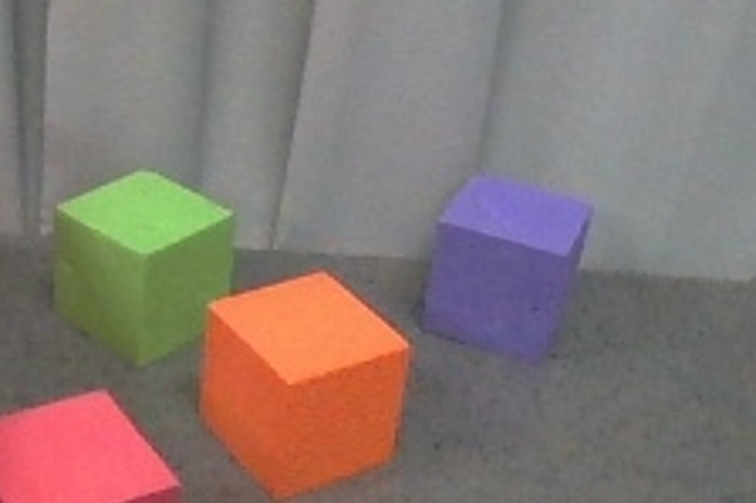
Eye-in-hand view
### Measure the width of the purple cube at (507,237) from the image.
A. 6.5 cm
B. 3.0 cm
A

